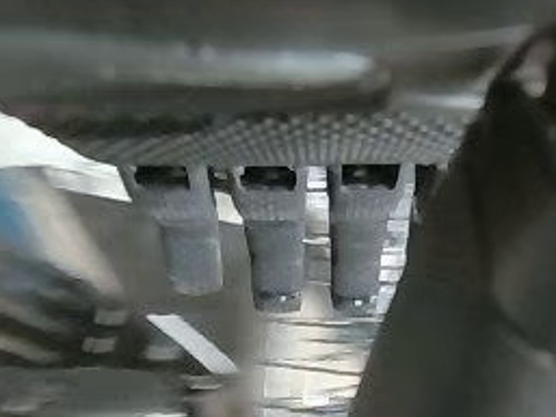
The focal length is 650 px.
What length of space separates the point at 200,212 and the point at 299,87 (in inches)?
2.95

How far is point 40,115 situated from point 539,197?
0.052 m

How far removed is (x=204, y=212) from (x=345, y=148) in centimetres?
5.5

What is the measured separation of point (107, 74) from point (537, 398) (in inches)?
1.85

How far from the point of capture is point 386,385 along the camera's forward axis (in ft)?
0.232

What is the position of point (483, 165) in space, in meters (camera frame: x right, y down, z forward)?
(0.019, -0.004, 0.061)

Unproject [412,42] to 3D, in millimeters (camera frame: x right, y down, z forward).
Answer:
(11, -13, 57)

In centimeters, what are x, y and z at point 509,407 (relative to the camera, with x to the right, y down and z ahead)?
(2.0, 1.7, 5.4)

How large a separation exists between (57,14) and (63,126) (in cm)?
2.7

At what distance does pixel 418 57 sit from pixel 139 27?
0.075 ft

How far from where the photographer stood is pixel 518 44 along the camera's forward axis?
5.6 cm

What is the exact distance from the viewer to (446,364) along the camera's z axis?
0.061 metres

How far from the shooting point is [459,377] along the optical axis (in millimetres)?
59

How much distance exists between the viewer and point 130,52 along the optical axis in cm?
6.1

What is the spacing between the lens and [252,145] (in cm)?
8.8

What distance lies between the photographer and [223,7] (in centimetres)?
5.6

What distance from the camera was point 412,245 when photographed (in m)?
0.072

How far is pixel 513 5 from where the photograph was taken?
5.2 centimetres
